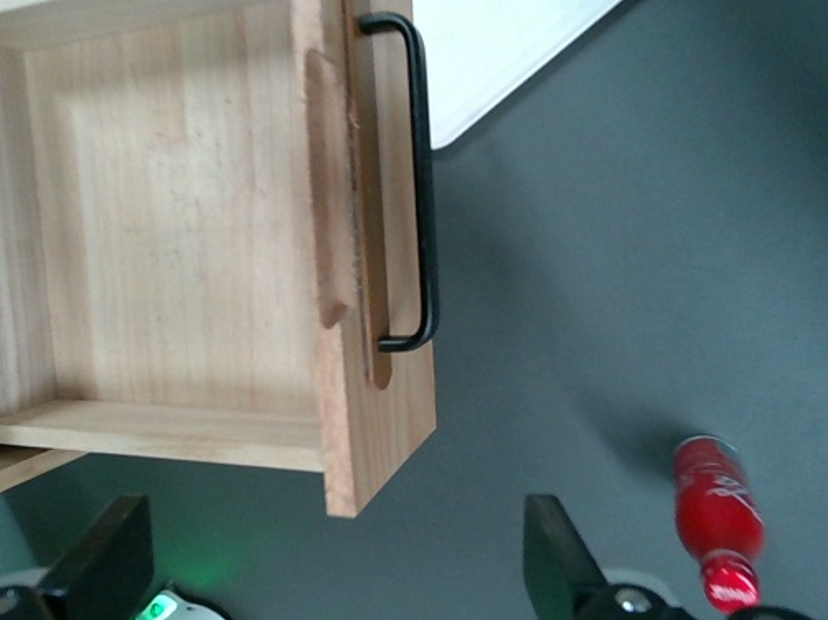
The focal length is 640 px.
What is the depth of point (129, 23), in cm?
42.0
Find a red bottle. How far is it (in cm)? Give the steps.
Location: (716, 515)
Opposite edges: (680, 537), (755, 509)
Apparent span = √((755 - 680)² + (537 - 509)²) = 80 px
Actual span ≈ 4.9 cm
Depth = focal length · actual span / apparent span = 640 · 4.9 / 80 = 39.2 cm
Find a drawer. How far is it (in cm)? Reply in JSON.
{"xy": [170, 215], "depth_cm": 43.8}
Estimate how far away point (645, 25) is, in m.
0.494
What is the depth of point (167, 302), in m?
0.446
